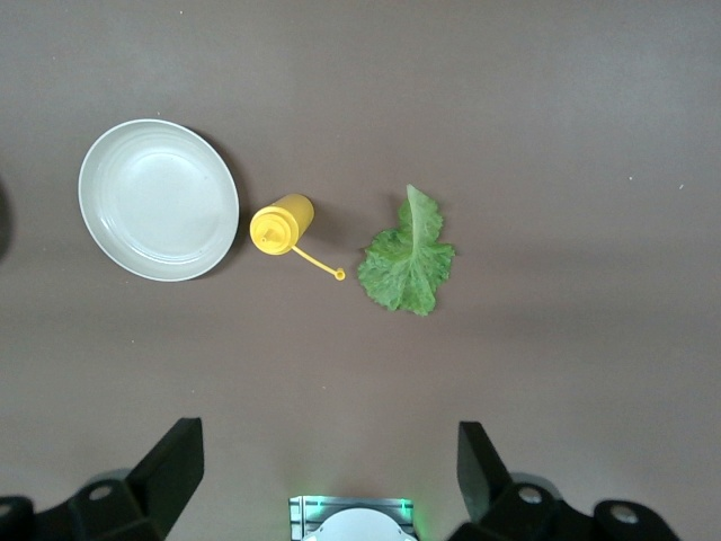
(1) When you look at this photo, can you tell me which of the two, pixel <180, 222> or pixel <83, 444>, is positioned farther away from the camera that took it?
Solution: Between pixel <180, 222> and pixel <83, 444>, the greater distance from the camera belongs to pixel <83, 444>.
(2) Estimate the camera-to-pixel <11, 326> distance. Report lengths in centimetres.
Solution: From the viewpoint of this photo, pixel <11, 326> is 61.1 centimeters away.
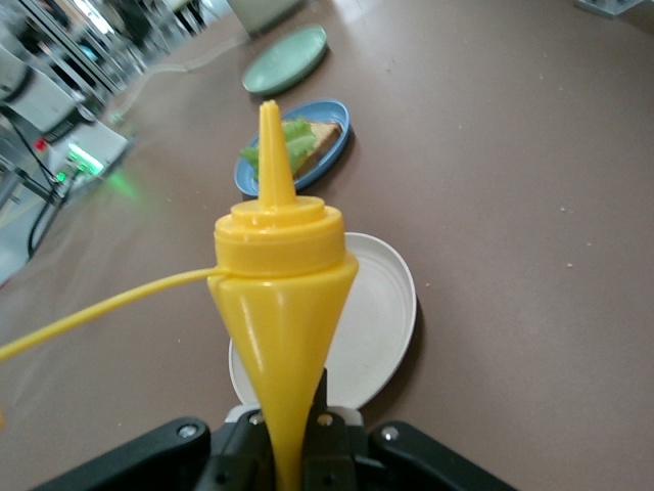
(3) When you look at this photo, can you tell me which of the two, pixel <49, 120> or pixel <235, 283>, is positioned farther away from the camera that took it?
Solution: Between pixel <49, 120> and pixel <235, 283>, the greater distance from the camera belongs to pixel <49, 120>.
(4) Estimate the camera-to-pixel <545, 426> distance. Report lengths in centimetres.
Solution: From the viewpoint of this photo, pixel <545, 426> is 25.5 centimeters away.
